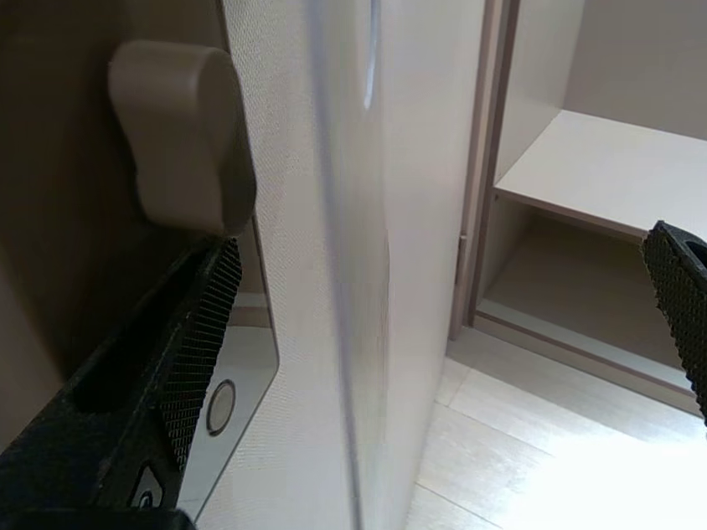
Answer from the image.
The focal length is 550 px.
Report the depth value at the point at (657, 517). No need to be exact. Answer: Approximately 98 centimetres.
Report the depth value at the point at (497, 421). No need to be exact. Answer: Approximately 112 centimetres.
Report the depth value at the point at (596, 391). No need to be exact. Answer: Approximately 118 centimetres.
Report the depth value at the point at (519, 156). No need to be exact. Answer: Approximately 119 centimetres.
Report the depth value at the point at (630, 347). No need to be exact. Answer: Approximately 126 centimetres.
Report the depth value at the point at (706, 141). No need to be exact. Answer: Approximately 124 centimetres.
